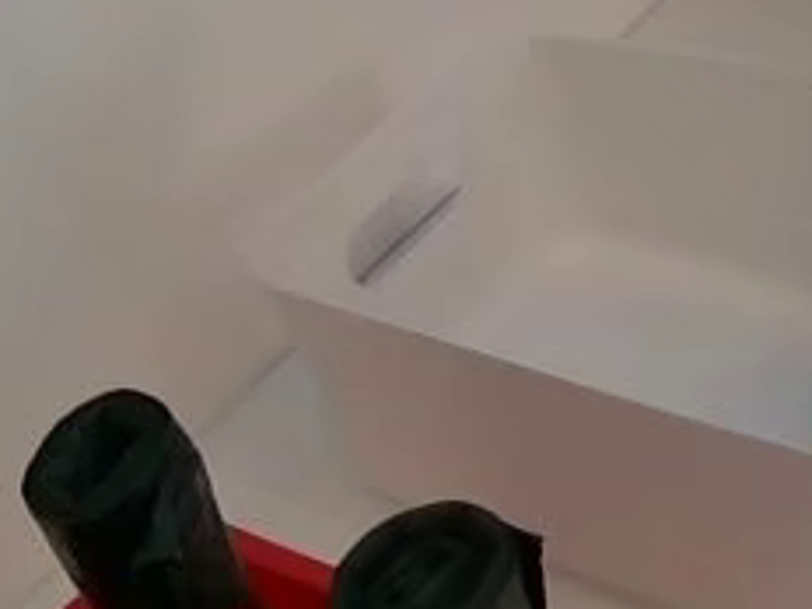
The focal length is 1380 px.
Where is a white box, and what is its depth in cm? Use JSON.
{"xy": [572, 295], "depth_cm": 64.6}
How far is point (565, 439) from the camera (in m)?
0.458
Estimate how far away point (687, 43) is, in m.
0.860
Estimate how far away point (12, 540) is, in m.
0.539
